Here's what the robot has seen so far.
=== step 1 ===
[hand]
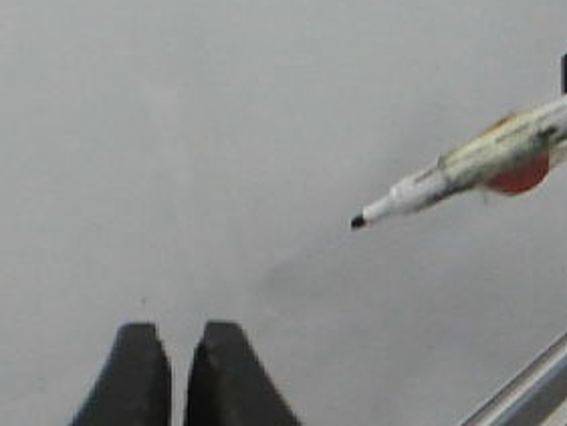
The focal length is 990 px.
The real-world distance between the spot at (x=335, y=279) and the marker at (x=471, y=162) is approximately 12 centimeters.
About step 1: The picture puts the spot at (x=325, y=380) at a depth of 49 centimeters.
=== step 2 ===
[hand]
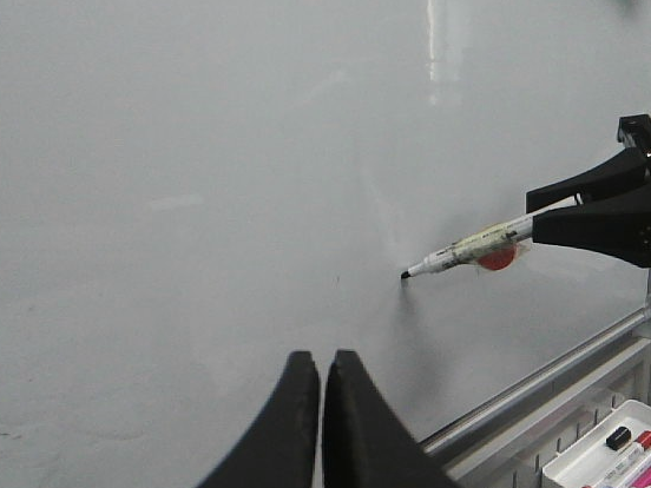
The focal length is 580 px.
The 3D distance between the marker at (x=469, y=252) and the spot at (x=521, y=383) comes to 23 centimeters.
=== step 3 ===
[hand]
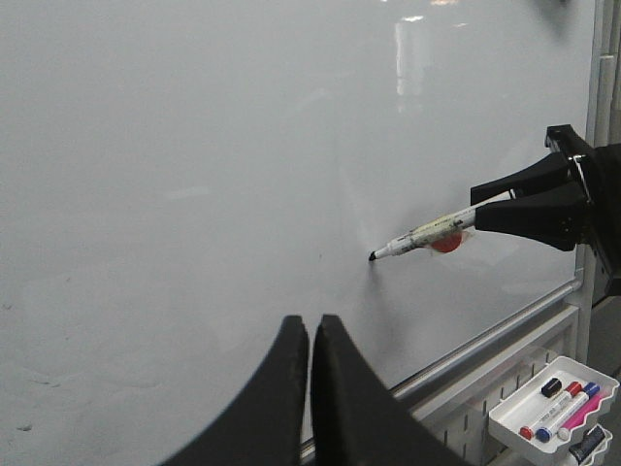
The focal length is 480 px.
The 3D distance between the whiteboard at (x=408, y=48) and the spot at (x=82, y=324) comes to 33 centimeters.
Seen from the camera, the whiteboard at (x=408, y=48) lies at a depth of 41 centimeters.
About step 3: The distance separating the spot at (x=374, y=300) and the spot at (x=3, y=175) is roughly 30 centimeters.
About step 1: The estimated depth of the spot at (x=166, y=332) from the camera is 41 centimeters.
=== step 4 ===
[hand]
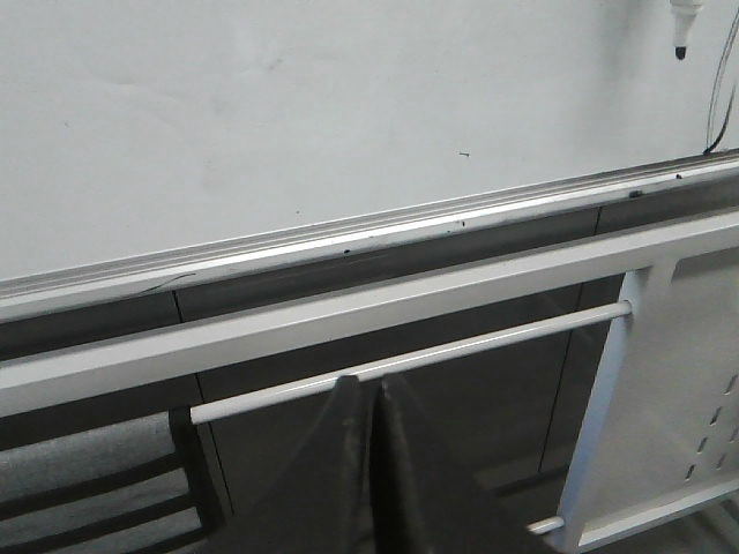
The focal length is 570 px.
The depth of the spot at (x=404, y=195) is 28 centimeters.
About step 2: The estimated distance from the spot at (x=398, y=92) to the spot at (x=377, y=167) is 5 centimeters.
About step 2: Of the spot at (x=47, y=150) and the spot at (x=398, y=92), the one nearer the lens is the spot at (x=47, y=150).
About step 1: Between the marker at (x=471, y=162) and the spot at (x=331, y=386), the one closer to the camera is the marker at (x=471, y=162).
